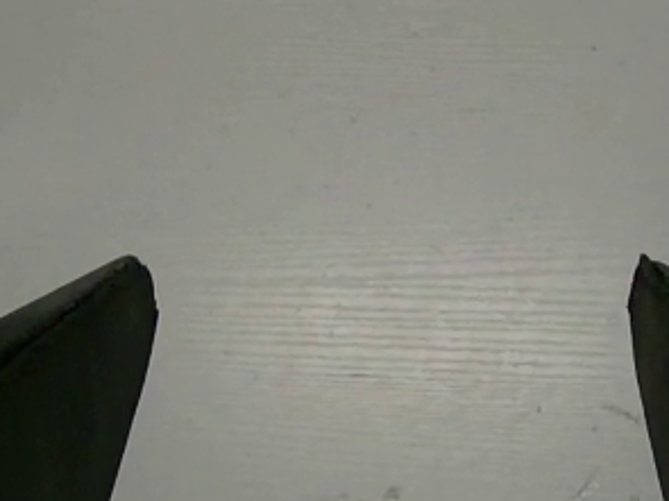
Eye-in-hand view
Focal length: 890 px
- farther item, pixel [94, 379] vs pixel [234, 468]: Pixel [234, 468]
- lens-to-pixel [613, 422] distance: 14.6 in
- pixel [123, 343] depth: 5.5 in
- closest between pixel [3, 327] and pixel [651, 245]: Pixel [3, 327]
